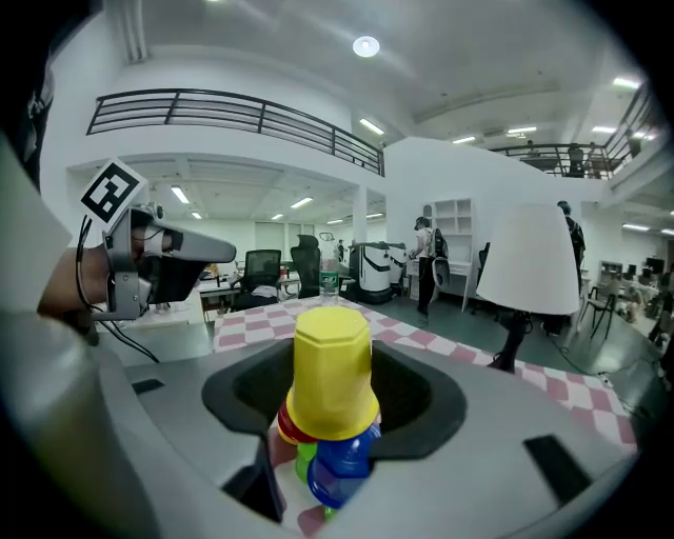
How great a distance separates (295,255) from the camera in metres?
1.693

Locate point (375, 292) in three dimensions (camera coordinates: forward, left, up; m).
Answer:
(2.700, -0.738, -0.478)

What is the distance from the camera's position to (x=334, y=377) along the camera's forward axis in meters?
0.071

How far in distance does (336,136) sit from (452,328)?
161.71 inches

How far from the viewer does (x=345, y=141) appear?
10.229 ft

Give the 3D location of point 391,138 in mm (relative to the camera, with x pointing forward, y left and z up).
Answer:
(5179, -2324, 5044)

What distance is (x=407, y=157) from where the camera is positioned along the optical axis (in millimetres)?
3101

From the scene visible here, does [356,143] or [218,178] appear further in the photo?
[356,143]

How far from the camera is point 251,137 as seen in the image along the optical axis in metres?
1.903

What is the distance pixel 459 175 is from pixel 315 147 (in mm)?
2849

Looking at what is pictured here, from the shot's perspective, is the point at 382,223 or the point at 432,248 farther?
the point at 382,223

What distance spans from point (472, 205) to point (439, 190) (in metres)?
0.746

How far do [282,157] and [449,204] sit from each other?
10.010ft

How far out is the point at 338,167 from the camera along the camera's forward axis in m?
2.888

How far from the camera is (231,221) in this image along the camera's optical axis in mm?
5696

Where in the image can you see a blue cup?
[339,474]

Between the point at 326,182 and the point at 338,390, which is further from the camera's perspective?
the point at 326,182

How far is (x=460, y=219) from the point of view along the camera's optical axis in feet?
7.710
